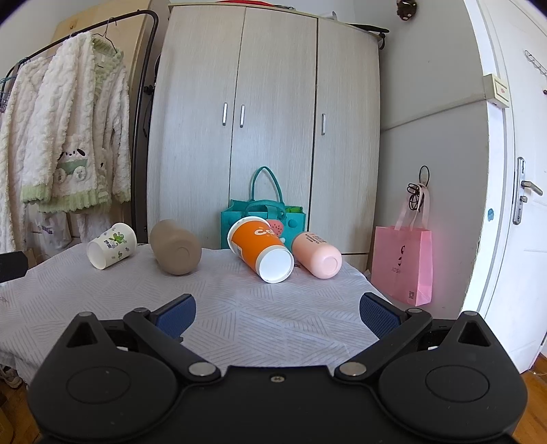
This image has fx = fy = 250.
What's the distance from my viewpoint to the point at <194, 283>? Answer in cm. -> The camera is 36.2 cm from the point at <194, 283>.
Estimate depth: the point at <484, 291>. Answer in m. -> The depth is 0.597 m.
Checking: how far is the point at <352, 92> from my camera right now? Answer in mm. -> Approximately 1027 mm.
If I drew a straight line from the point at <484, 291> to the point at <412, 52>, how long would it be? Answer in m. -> Straight line: 1.004 m.
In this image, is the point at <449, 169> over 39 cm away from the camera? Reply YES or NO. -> YES
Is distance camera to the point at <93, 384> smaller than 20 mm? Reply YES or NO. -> NO
